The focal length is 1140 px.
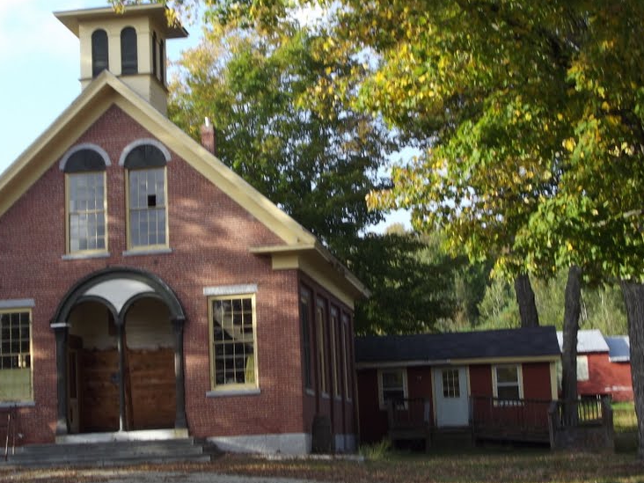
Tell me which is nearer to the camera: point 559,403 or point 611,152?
point 611,152

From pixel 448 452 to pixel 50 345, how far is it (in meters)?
11.4

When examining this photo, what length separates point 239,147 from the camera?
127 ft

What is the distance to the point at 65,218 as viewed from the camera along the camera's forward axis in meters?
26.3

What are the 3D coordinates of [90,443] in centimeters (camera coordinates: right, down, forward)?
(-499, 436, 2459)

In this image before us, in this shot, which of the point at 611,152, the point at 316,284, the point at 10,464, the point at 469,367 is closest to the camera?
the point at 611,152

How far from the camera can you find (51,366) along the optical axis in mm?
25843

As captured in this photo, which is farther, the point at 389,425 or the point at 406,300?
the point at 406,300

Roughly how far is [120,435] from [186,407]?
5.06 feet

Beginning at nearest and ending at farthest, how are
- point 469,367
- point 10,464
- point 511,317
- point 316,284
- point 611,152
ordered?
point 611,152
point 10,464
point 316,284
point 469,367
point 511,317

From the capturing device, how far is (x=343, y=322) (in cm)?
3444

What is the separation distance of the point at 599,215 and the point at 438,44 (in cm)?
279

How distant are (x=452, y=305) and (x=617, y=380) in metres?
18.2

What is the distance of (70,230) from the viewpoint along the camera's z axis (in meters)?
26.4

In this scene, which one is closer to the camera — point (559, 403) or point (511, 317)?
point (559, 403)

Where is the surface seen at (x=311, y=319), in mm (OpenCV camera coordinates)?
(-250, 1927, 28162)

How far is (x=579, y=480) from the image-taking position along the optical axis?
61.9 ft

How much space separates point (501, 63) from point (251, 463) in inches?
450

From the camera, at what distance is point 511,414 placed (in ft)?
113

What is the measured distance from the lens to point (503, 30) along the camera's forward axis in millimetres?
13427

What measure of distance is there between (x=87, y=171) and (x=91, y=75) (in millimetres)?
2921

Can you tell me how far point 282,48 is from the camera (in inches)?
1527

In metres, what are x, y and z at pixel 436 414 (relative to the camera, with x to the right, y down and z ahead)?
(3.63, 5.49, 36.32)
